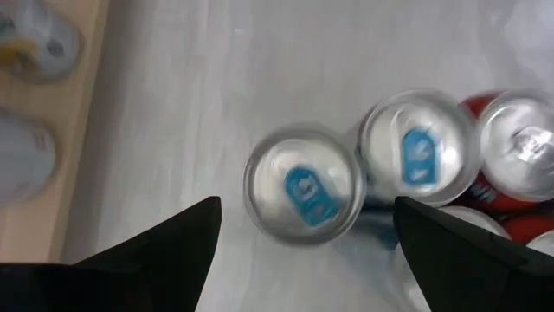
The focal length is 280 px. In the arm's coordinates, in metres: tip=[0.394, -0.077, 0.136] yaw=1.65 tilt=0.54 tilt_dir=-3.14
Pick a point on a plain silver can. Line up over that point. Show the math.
Plain silver can: pixel (28, 151)
Spot straight below the gripper: (301, 208)
Offset right in the picture ≈ -0.167 m
Offset up in the picture ≈ 0.037 m
Picture right, in the arm's axes = (cos(yaw), sin(yaw)) = (cos(1.65), sin(1.65)) = (-0.079, 0.997)
Picture up, in the arm's axes = (-sin(yaw), cos(yaw)) = (-0.997, -0.079)
Move = offset right × picture right + offset up × picture up = -0.167 × (-0.079, 0.997) + 0.037 × (-0.997, -0.079) = (-0.024, -0.169) m
Target = tip + move = (0.394, -0.077) + (-0.024, -0.169) = (0.370, -0.246) m
Length of the move = √((-0.024)² + (-0.169)²) = 0.171 m
Lined up before moving (within 0.02 m)? 0.171 ≥ 0.02, so no
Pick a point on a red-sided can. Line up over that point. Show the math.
Red-sided can: pixel (512, 185)
Spot straight below the gripper: (301, 208)
Offset right in the picture ≈ 0.105 m
Offset up in the picture ≈ 0.010 m
Picture right, in the arm's axes = (cos(yaw), sin(yaw)) = (cos(1.65), sin(1.65)) = (-0.079, 0.997)
Picture up, in the arm's axes = (-sin(yaw), cos(yaw)) = (-0.997, -0.079)
Move = offset right × picture right + offset up × picture up = 0.105 × (-0.079, 0.997) + 0.010 × (-0.997, -0.079) = (-0.018, 0.104) m
Target = tip + move = (0.394, -0.077) + (-0.018, 0.104) = (0.376, 0.027) m
Length of the move = √((-0.018)² + 0.104²) = 0.106 m
Lined up before moving (within 0.02 m)? 0.106 ≥ 0.02, so no
